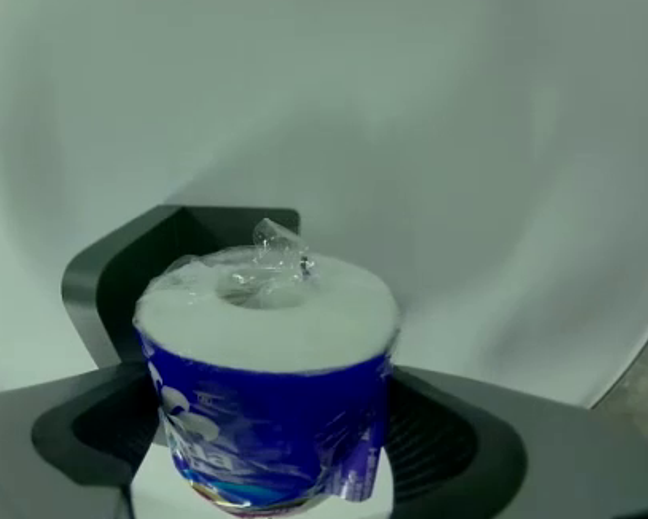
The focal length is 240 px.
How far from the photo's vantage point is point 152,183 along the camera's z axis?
0.416 ft

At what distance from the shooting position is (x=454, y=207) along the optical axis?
0.515 feet

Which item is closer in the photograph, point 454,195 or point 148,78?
point 148,78

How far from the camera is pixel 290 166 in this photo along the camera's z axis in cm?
13.4

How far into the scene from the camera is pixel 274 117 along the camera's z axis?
0.12 m

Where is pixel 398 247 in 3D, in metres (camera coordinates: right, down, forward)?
(0.051, -0.008, 0.167)

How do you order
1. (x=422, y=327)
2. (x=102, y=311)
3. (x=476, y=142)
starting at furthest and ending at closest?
(x=422, y=327) → (x=476, y=142) → (x=102, y=311)

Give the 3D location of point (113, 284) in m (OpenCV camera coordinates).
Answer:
(-0.084, 0.012, 0.074)

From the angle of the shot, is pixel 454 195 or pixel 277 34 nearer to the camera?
pixel 277 34

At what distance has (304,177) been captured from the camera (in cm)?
13.8

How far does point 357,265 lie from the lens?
0.558 feet

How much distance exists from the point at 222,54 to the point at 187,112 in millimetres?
39

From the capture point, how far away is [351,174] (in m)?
0.14

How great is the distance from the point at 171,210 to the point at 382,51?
155mm

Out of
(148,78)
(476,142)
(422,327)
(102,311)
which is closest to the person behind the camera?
(102,311)

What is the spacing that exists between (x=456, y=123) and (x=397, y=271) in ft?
0.34

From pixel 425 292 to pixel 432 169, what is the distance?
0.301 feet

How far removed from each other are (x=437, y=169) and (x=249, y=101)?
0.12 m

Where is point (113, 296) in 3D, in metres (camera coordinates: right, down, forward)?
(-0.084, 0.017, 0.074)

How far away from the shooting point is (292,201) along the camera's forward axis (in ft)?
0.47

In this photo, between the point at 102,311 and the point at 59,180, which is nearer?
the point at 102,311

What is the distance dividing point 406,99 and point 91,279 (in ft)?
0.58

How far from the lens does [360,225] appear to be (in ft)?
0.51
